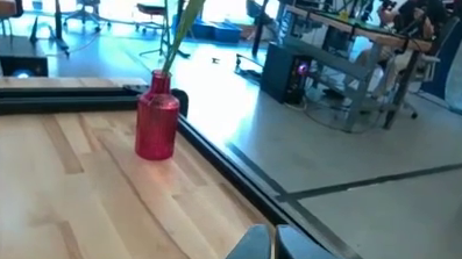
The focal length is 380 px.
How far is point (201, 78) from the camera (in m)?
3.859
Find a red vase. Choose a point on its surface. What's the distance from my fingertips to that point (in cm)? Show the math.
Where the fingertips would meet: at (280, 244), depth ≈ 10.9 cm
Red vase: at (156, 103), depth ≈ 53.6 cm
Ahead = object depth - fingertip depth = 53.6 - 10.9 = 42.7 cm
Right of the fingertips ≈ -13.3 cm
Down from the fingertips ≈ -12.6 cm
Total distance = √(ahead² + right² + down²) = √(42.7² + (-13.3)² + (-12.6)²) = 46.5 cm
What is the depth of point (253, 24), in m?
5.193
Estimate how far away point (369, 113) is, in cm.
370.7
